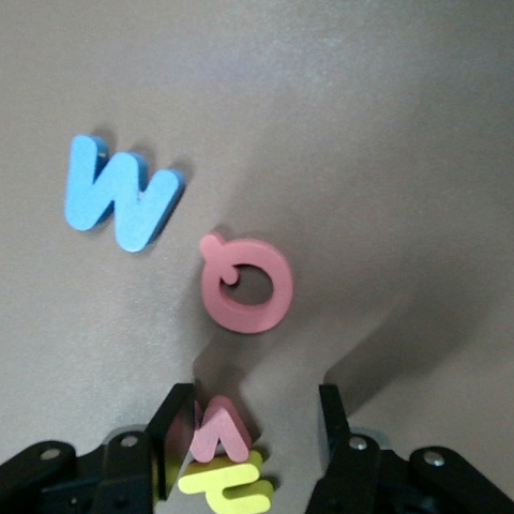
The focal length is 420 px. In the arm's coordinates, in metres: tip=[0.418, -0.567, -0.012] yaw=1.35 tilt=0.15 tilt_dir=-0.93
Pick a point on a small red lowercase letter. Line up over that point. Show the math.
Small red lowercase letter: pixel (217, 426)
Spot straight below the gripper: (254, 418)
Gap right in the picture ~ -0.011 m
Gap up in the picture ~ 0.004 m
Picture right, in the arm's axes = (cos(yaw), sin(yaw)) = (cos(1.35), sin(1.35)) = (0.219, 0.976)
Picture up, in the arm's axes = (-sin(yaw), cos(yaw)) = (-0.976, 0.219)
Move = gap right * picture right + gap up * picture up = -0.011 * (0.219, 0.976) + 0.004 * (-0.976, 0.219) = (-0.006, -0.010) m
New position = tip + move = (0.418, -0.567) + (-0.006, -0.010) = (0.412, -0.577) m
Length of the move = sqrt((-0.006)**2 + (-0.010)**2) = 0.012 m
Already lined up (within 0.02 m)? 0.012 < 0.02, so yes
